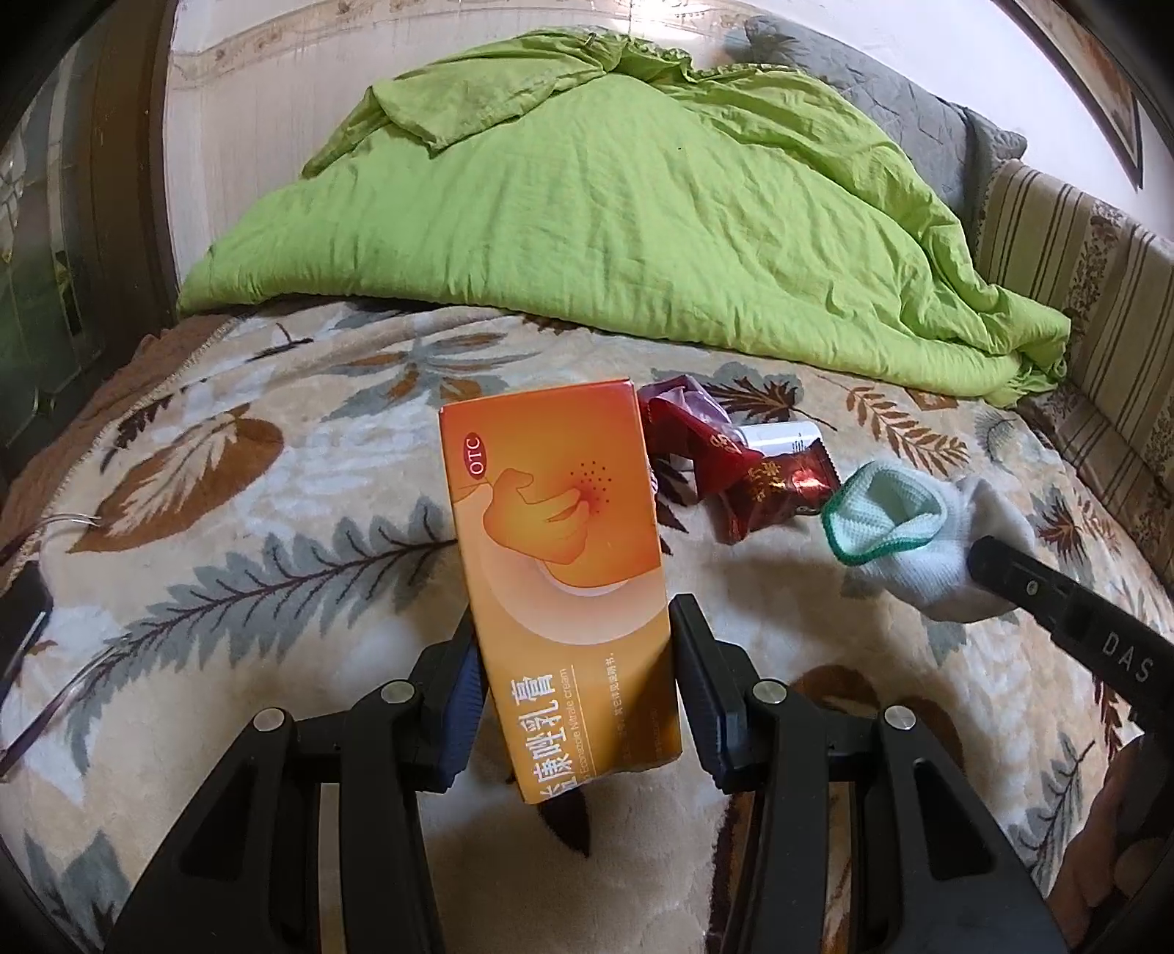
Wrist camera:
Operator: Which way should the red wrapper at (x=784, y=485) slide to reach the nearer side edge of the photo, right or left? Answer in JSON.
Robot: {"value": "right"}
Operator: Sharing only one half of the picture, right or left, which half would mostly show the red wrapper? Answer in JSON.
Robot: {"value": "right"}
